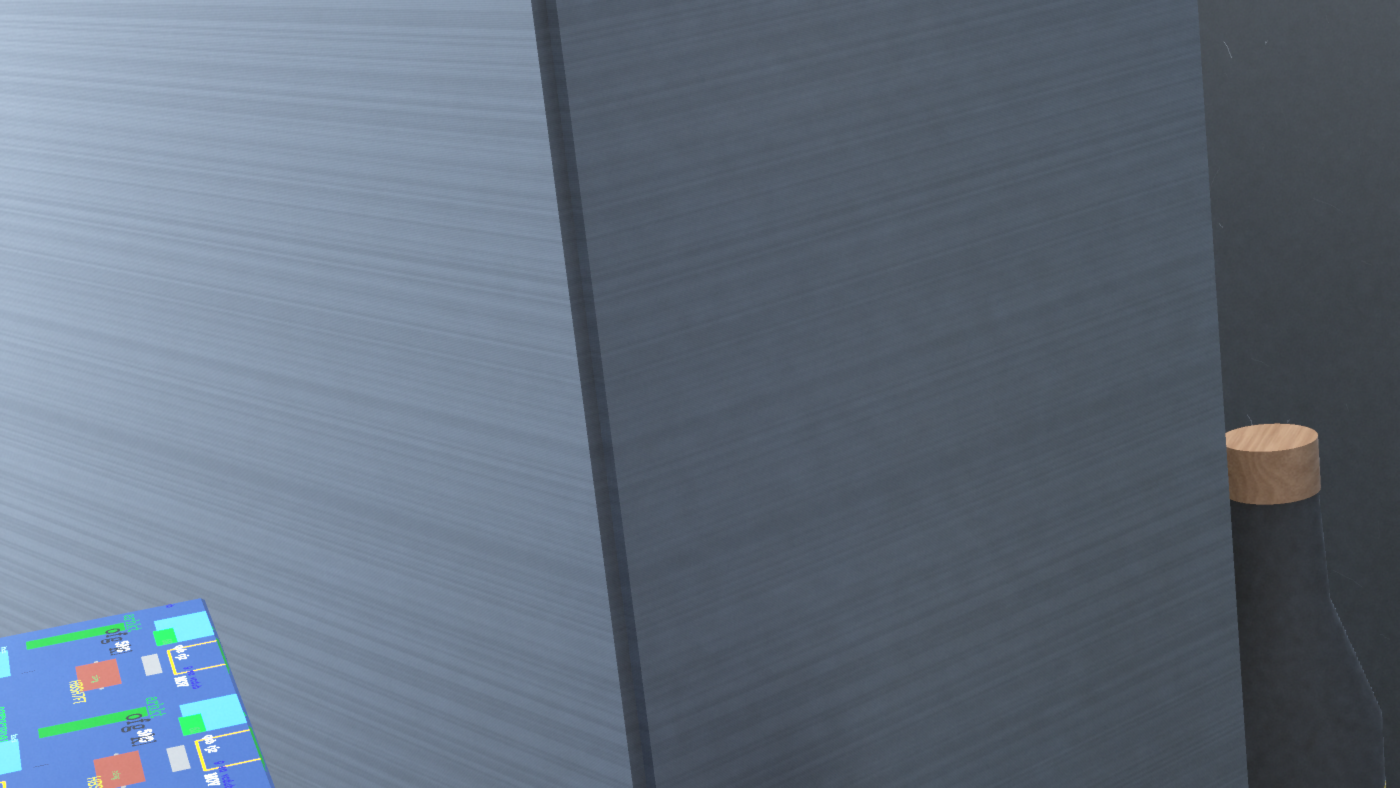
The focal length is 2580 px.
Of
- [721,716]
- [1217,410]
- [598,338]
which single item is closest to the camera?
[598,338]

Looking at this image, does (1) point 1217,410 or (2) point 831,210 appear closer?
(2) point 831,210

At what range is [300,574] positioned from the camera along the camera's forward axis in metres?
0.632

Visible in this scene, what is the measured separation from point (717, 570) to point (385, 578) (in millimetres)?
96

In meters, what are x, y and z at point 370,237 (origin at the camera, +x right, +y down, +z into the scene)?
(-0.072, -0.034, 0.567)

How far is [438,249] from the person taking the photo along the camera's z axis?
0.547 m

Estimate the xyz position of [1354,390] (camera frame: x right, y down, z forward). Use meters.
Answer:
(0.296, -0.002, 1.167)

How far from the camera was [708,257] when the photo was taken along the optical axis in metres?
0.531

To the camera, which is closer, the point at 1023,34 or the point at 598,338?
the point at 598,338

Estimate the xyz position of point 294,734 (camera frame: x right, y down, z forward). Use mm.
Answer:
(-103, 87, 657)

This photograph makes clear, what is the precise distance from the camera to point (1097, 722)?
2.058 ft

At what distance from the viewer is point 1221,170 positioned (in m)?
1.193

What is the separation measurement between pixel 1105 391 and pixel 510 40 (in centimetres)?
18.4

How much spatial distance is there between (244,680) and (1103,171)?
0.257 meters

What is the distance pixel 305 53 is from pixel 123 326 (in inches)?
5.36

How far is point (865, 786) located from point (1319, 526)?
0.276 meters

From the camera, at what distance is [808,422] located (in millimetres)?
554

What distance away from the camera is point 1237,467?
0.796m

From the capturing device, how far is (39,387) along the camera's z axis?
72.7 centimetres

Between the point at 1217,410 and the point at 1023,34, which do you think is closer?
the point at 1023,34

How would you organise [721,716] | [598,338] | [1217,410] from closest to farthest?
1. [598,338]
2. [721,716]
3. [1217,410]

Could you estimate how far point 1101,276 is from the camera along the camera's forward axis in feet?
1.995

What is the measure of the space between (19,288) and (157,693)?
0.822 ft
